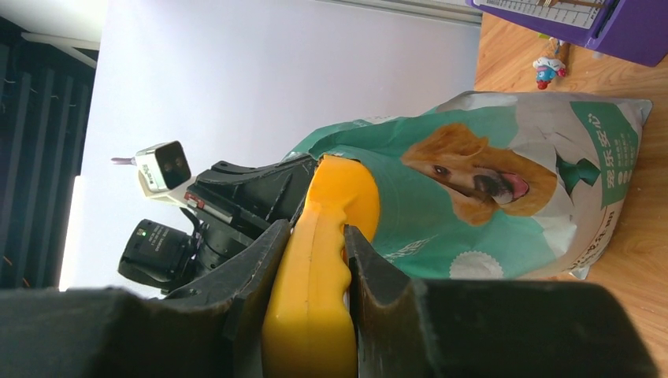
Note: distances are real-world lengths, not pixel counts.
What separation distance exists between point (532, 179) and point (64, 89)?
2.637 meters

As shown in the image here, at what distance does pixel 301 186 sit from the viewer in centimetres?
30.8

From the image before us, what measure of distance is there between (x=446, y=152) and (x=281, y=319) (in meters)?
0.212

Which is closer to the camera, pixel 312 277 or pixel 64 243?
pixel 312 277

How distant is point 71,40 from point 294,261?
2359mm

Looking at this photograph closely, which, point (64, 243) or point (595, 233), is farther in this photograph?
point (64, 243)

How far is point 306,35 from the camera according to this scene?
2.808 feet

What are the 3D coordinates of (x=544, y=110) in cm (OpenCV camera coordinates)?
(18.2, -6.5, 28.4)

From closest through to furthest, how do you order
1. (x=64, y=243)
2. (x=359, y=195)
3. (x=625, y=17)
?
1. (x=359, y=195)
2. (x=625, y=17)
3. (x=64, y=243)

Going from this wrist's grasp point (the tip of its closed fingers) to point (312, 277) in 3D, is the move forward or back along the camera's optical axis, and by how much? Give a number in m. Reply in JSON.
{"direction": "back", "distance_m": 0.056}

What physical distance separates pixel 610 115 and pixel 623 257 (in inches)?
6.06

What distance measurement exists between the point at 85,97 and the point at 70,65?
0.218 meters

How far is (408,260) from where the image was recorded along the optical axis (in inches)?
10.80

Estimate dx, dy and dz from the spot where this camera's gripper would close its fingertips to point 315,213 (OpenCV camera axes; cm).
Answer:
(0.0, -0.7, -0.7)

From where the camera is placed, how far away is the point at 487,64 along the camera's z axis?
2.471 feet

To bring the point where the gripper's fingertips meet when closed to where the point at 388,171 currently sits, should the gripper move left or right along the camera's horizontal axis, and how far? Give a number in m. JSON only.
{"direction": "right", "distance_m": 0.045}

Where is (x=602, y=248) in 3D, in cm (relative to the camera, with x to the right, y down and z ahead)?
(28.4, 6.4, 34.9)

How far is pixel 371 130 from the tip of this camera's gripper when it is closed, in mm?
123

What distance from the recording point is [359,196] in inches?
6.79

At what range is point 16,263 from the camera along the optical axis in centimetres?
189.3

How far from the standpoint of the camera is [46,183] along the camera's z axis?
79.28 inches

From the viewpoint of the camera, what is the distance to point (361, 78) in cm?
86.0

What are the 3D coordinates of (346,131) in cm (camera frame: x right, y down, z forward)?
(1.2, -4.1, 25.0)

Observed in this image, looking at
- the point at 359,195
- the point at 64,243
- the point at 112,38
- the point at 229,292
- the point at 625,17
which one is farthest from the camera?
the point at 64,243

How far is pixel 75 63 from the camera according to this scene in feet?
6.977

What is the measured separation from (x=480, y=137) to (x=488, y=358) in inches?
10.15
